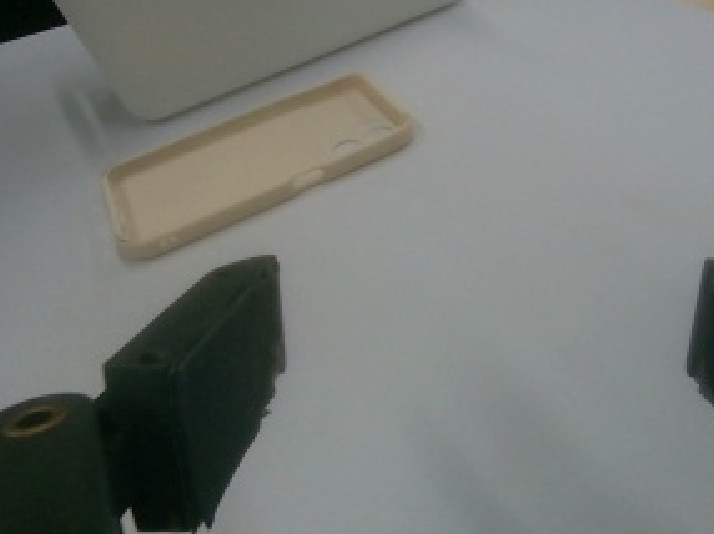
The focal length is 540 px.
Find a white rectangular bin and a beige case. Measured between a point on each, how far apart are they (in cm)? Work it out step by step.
White rectangular bin: at (193, 18), depth ≈ 31.7 cm
Beige case: at (228, 170), depth ≈ 30.3 cm
Offset across the image ≈ 9.6 cm
Depth offset = 31.7 - 30.3 = 1.4 cm
Distance = √(offset across the image² + depth offset²) = √(9.6² + 1.4²) = 9.7 cm
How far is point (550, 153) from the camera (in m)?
0.29
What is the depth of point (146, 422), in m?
0.06
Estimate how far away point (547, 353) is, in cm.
21.0
